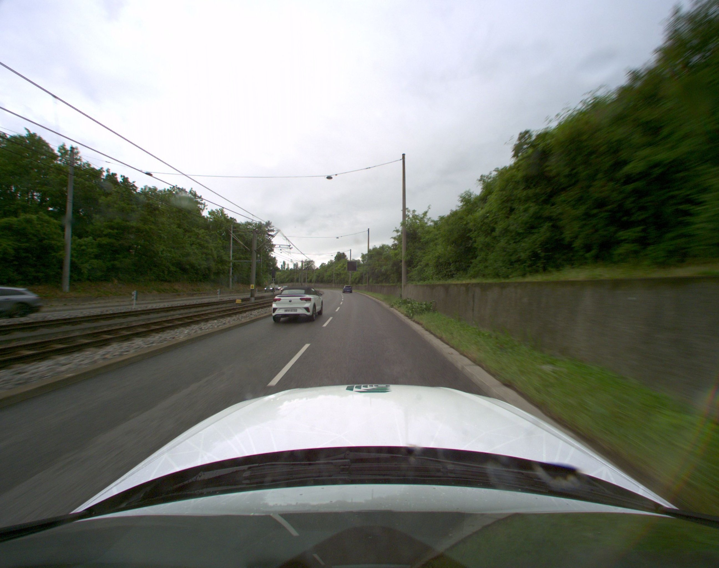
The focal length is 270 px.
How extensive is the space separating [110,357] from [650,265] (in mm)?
10566

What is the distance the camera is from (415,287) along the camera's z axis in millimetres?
16602

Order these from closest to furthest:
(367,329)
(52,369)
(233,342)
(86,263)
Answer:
(52,369)
(233,342)
(367,329)
(86,263)

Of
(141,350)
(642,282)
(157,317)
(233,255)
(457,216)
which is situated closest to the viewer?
(642,282)

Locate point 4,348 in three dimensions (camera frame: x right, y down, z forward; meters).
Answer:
(-8.42, 1.53, 6.29)

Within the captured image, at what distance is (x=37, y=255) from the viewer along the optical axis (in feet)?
64.2

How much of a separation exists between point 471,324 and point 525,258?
2.42 meters

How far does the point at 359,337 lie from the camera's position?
783 cm

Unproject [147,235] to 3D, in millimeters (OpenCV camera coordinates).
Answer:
(-23089, -4908, 28665)

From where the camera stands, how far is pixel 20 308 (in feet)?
38.9

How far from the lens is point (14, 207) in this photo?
23.4 m

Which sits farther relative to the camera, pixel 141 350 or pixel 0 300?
pixel 0 300

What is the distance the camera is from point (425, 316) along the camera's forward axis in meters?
9.48

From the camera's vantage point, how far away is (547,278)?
5636 millimetres

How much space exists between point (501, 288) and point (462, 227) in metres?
4.85

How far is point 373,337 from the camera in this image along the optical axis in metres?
7.87

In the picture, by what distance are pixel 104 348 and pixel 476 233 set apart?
38.1 ft

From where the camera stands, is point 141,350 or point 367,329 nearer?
point 141,350

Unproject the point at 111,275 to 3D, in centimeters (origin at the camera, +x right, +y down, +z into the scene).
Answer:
(-2395, -64, 2541)

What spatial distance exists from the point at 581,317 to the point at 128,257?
37685 millimetres

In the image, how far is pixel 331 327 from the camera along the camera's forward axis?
9.76 meters

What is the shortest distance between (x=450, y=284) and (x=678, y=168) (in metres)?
7.05

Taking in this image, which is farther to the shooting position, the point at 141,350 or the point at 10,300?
the point at 10,300
